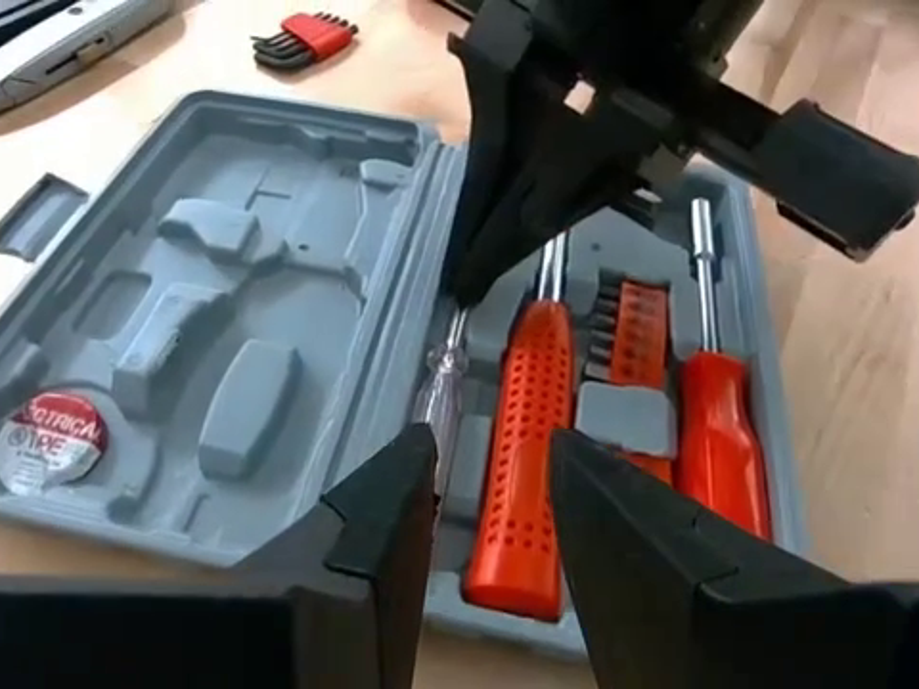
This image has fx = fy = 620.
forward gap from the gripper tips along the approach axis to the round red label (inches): 2.9
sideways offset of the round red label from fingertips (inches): 5.1 left
